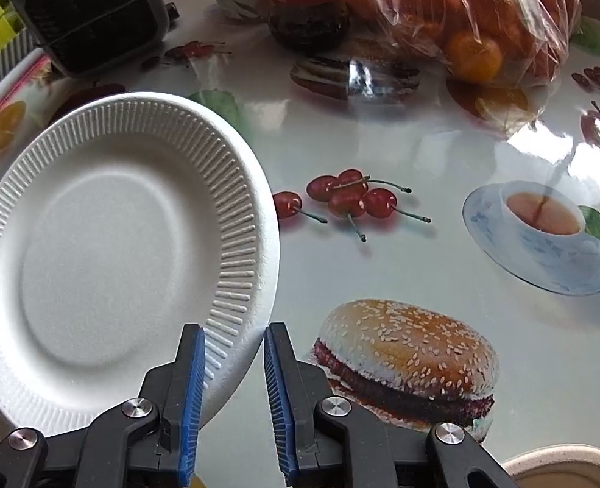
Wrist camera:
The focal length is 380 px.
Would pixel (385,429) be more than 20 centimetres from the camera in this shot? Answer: No.
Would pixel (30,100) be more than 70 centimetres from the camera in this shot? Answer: No.
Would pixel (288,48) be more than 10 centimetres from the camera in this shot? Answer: Yes.
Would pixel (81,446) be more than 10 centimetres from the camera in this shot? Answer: No.
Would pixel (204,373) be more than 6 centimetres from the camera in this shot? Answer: Yes.
